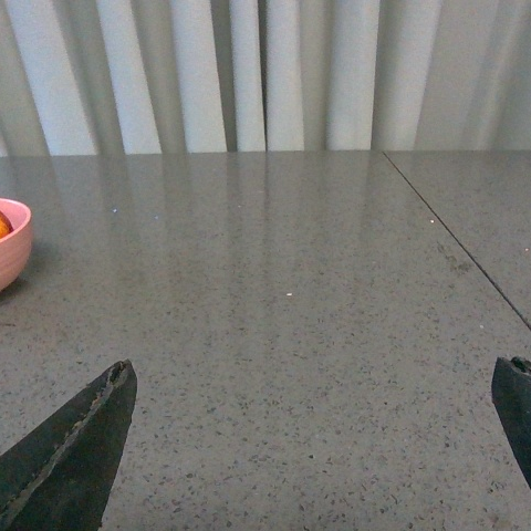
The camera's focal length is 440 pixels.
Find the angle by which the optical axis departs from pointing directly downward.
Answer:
Approx. 61°.
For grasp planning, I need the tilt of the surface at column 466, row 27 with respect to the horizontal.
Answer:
Approx. 88°.
